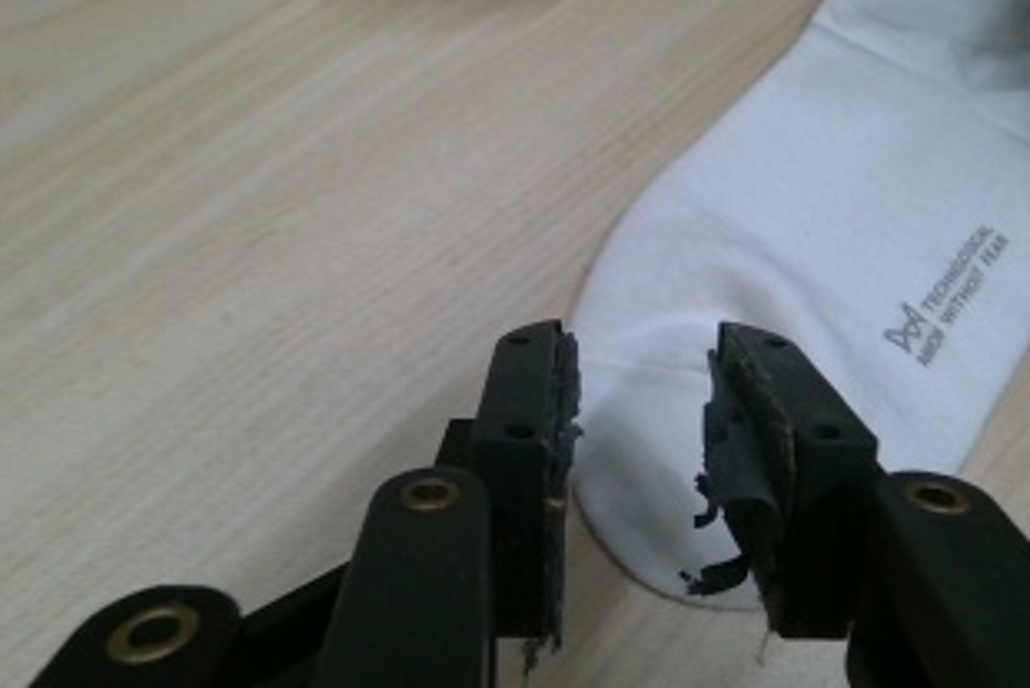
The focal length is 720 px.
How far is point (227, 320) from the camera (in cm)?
12.6
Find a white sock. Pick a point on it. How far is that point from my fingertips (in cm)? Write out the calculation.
Where the fingertips would meet: at (639, 397), depth ≈ 11.4 cm
White sock: at (878, 211), depth ≈ 15.7 cm
Forward = object depth - fingertip depth = 15.7 - 11.4 = 4.3 cm
Right of the fingertips ≈ 5.6 cm
Down from the fingertips ≈ -3.8 cm
Straight-line distance = √(forward² + right² + down²) = √(4.3² + 5.6² + (-3.8)²) = 8.0 cm
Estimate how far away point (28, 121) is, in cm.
13.7
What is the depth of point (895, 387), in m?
0.140
